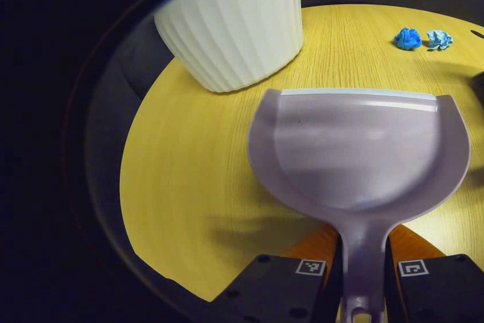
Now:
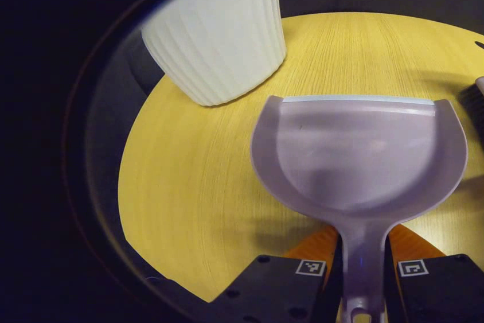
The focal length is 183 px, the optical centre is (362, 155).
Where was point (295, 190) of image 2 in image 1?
moved
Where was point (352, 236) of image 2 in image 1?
moved
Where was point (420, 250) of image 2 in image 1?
on the gripper
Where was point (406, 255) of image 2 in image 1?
on the gripper
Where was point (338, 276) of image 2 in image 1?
on the gripper
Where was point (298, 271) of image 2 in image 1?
on the gripper
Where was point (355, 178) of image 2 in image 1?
moved
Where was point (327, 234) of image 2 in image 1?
on the gripper
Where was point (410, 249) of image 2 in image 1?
on the gripper
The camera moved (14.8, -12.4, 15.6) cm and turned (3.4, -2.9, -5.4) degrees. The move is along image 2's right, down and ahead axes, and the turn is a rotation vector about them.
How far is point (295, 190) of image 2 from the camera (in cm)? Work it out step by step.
In image 1: it moved, so can't triangulate
Depth ≈ 13.8 cm
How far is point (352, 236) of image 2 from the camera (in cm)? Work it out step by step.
In image 1: it moved, so can't triangulate
Depth ≈ 10.6 cm
